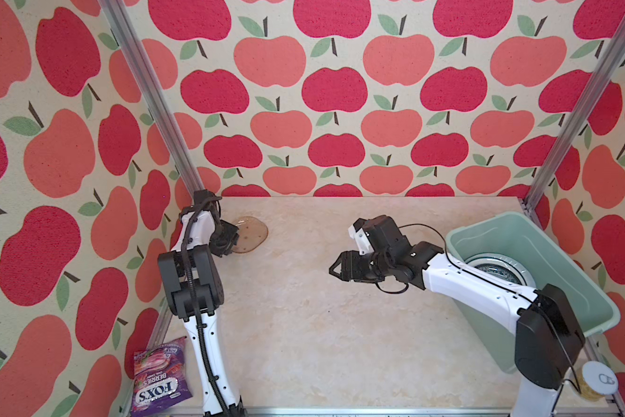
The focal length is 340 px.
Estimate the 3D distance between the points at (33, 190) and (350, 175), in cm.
82.2
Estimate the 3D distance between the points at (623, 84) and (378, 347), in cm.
89.8
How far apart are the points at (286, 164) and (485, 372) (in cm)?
85.4
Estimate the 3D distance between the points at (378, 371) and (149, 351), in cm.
57.5
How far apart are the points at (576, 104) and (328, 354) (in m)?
0.981
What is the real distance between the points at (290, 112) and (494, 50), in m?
0.575
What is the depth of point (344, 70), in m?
0.930
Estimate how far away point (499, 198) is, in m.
1.257
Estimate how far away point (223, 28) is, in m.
0.848
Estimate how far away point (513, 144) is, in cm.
109.9
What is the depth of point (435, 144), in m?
1.108
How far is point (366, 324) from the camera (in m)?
0.942
